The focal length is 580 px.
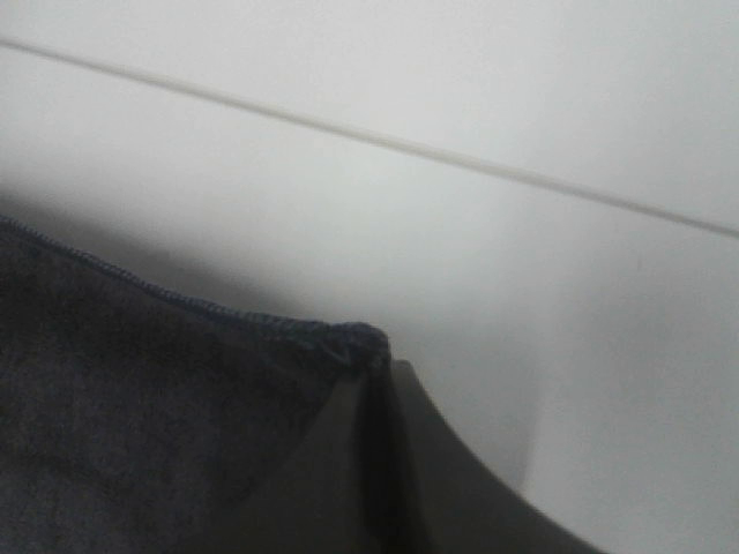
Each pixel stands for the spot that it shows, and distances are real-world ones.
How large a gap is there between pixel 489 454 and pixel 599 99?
13.0 centimetres

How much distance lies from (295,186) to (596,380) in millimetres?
125

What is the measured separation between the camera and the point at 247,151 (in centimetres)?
21.8

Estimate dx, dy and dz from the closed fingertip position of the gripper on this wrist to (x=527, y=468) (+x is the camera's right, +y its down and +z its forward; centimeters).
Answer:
(5.1, 3.8, 6.9)

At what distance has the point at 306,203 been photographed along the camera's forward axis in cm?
21.3

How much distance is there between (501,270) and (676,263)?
0.189ft

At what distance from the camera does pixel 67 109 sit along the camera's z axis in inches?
8.98

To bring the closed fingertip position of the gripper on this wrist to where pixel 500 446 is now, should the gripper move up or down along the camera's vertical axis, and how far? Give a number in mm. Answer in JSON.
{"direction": "down", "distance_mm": 31}

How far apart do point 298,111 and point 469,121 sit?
0.210ft

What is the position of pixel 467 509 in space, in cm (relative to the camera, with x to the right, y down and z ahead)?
(1.2, 3.0, 6.9)

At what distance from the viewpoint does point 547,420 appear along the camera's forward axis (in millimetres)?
192

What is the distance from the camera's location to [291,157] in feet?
0.709

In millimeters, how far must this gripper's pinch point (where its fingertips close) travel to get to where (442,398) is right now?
81

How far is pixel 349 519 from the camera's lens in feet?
0.219

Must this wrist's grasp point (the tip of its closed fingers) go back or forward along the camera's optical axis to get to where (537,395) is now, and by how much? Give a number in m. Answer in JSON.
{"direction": "forward", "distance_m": 0.073}

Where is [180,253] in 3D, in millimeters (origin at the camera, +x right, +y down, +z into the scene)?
(-70, -1, 214)

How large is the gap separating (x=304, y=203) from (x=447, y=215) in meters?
0.053

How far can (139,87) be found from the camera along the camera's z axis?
0.227 metres

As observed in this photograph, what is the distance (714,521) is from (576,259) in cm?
9.2

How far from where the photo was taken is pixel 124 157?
0.222 meters

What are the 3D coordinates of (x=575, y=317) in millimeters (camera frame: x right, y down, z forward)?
(70, 21, 197)

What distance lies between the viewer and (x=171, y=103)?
0.736ft
